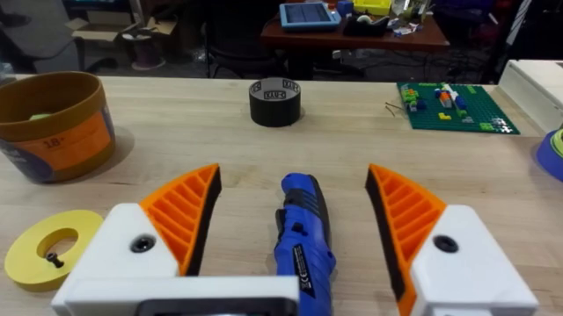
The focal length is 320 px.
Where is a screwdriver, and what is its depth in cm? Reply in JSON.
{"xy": [302, 241], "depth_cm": 29.6}
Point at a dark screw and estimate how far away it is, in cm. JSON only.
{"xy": [54, 260], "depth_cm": 30.0}
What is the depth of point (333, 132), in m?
0.510
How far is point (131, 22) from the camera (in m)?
3.410
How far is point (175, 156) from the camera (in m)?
0.462
